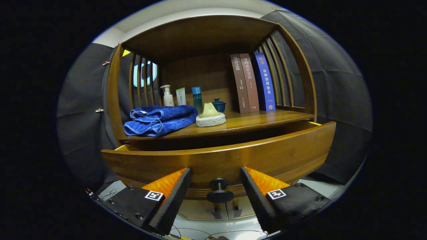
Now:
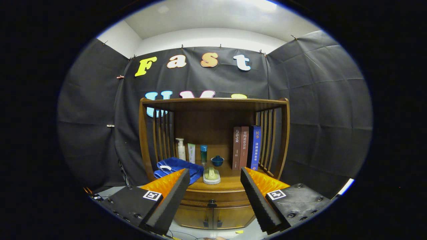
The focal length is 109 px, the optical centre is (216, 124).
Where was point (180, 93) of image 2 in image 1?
hidden
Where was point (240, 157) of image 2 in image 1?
[247, 90]
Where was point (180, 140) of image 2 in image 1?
[165, 87]
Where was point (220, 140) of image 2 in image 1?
[216, 84]
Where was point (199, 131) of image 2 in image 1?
[190, 77]
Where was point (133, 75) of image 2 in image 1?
[119, 58]
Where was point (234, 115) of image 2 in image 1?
[228, 56]
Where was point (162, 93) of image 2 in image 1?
hidden
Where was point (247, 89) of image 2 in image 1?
hidden
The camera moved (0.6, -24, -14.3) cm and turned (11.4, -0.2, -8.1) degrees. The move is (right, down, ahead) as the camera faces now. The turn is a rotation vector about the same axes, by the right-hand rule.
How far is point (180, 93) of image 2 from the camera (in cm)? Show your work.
Match in image 1: hidden, so can't triangulate
Depth by eye ≈ 105.4 cm
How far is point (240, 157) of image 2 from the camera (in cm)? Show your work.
Match in image 1: (247, 90)
Lens distortion: too large to triangulate
Depth by eye ≈ 53.2 cm
